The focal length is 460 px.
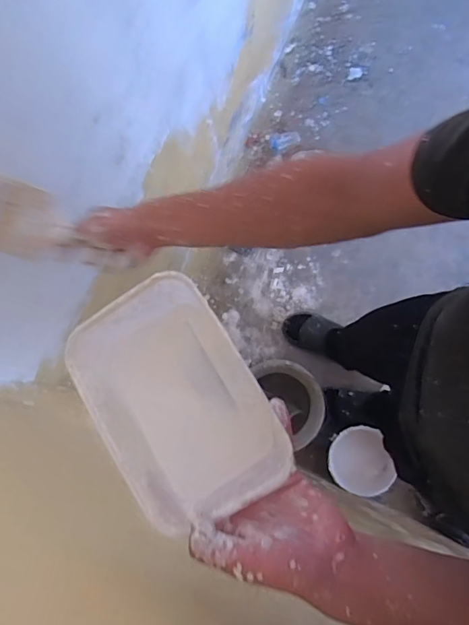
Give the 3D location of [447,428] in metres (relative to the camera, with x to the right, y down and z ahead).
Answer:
(0.199, 0.108, 0.426)

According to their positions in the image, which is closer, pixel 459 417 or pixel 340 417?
pixel 459 417

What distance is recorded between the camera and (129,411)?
0.354m

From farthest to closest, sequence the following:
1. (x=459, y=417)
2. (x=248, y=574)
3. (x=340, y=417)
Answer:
(x=340, y=417)
(x=459, y=417)
(x=248, y=574)

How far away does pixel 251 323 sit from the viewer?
142.5 cm

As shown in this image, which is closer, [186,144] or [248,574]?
[248,574]

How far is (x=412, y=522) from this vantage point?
47.81 inches

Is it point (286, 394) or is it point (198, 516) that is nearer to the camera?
point (198, 516)

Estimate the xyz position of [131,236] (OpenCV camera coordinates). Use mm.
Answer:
(-118, -87, 522)

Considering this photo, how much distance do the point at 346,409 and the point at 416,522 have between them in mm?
341

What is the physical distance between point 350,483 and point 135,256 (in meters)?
0.993

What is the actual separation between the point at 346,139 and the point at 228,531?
1.418 metres

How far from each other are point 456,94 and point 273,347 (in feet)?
3.359

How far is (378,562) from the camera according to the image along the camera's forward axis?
12.86 inches

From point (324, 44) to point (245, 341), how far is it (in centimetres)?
105.0

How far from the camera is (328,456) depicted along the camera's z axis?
1275 millimetres

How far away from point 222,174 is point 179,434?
1.217 m

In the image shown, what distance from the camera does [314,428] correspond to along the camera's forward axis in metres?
1.235

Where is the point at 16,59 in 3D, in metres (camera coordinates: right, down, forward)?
(-0.746, -0.866, 1.564)

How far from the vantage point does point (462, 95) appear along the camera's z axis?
1.492 m

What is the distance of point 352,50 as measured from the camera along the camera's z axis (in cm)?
156.1

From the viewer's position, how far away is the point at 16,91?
1.655m

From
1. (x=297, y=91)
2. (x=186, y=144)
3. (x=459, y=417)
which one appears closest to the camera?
(x=459, y=417)
